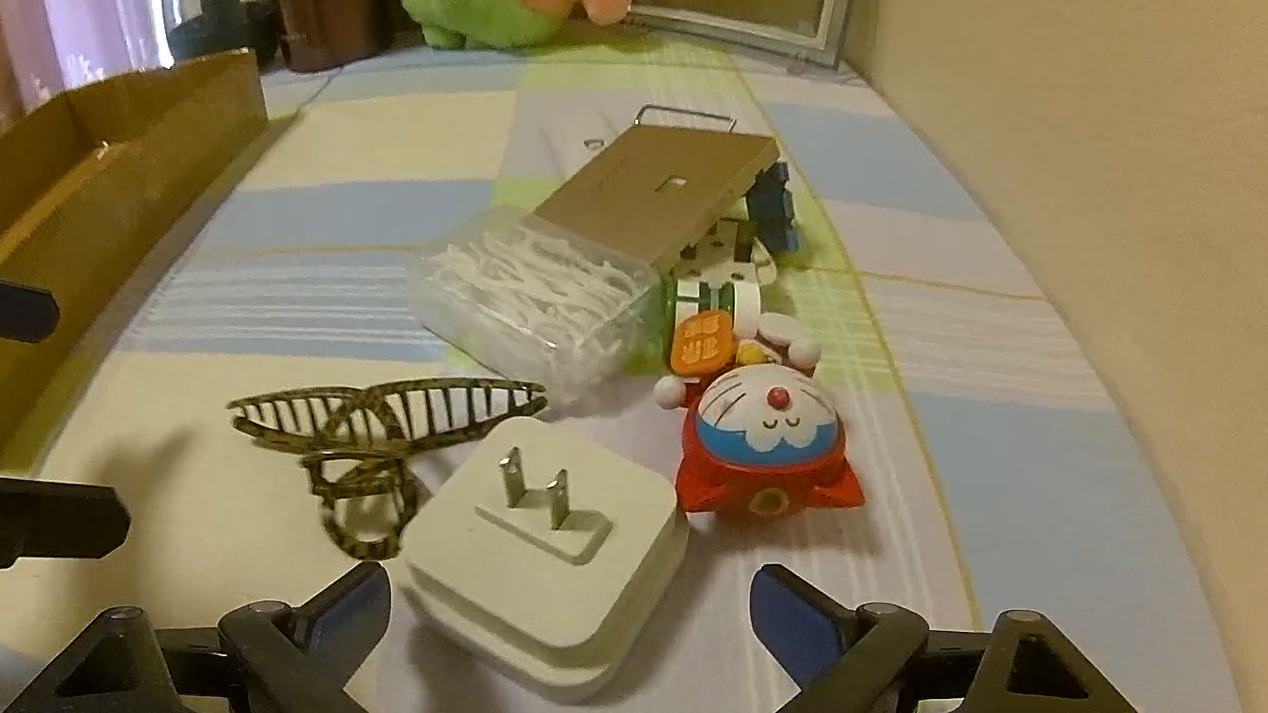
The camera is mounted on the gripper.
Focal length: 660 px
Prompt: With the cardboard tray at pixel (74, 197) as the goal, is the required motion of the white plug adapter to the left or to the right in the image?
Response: left

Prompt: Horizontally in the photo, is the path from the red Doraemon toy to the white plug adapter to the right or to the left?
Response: left

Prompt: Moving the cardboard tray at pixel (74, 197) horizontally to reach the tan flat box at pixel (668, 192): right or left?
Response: right

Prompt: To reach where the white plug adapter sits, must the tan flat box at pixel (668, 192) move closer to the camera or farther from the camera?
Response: closer

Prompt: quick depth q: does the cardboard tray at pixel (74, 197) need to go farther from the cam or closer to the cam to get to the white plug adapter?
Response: closer

